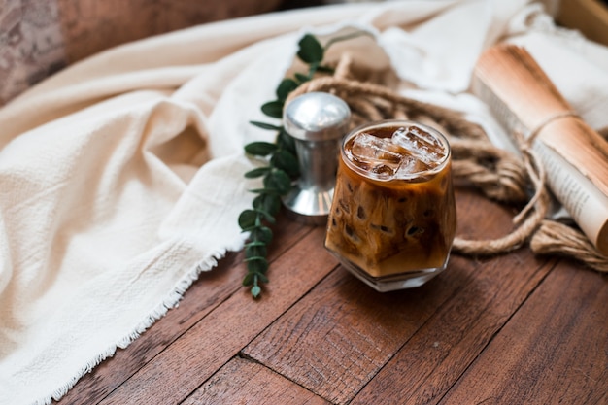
[request] What's the distance from my viewpoint to the eucalyptus sprig at column 277, row 163? Use cm. Round it.
[reply] 82 centimetres
[request] From the camera, how far is the glass rim at column 396, row 123? Use cm. Round it.
[reply] 74 centimetres
[request] How far are the glass of iced coffee at column 393, row 204 and the glass rim at column 396, row 123 from each other? Use cm. Round it.
[reply] 7 centimetres
